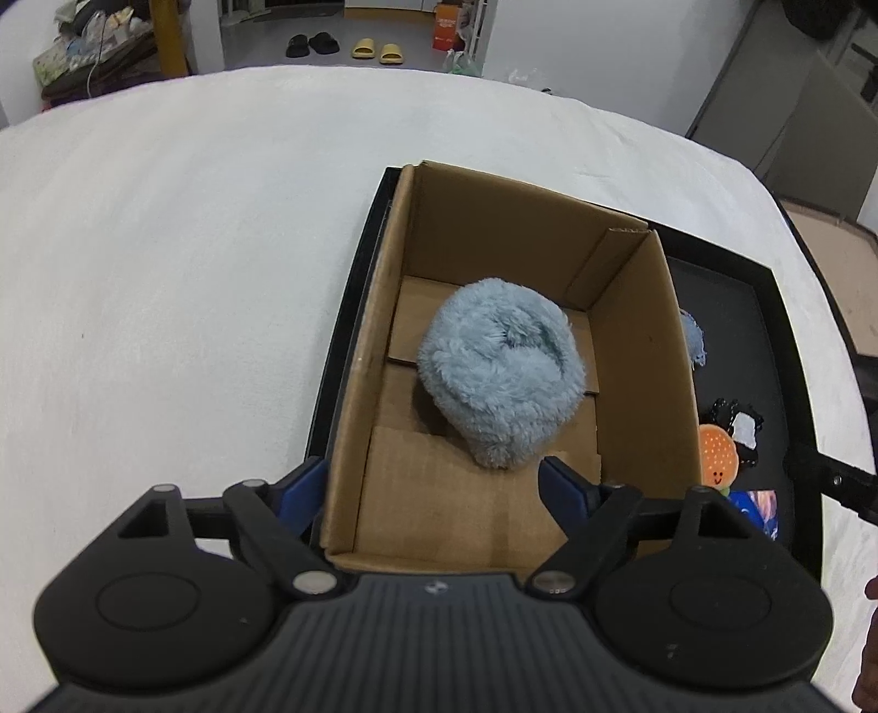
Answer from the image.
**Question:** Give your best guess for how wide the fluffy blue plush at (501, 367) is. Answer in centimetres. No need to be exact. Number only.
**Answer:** 8

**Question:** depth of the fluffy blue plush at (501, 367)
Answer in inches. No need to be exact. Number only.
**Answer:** 7

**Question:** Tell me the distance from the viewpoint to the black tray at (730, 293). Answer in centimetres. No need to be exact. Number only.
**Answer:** 34

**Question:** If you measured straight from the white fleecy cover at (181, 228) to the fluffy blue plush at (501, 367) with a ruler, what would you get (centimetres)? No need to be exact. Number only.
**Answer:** 30

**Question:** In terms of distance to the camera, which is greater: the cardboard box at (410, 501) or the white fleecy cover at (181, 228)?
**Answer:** white fleecy cover

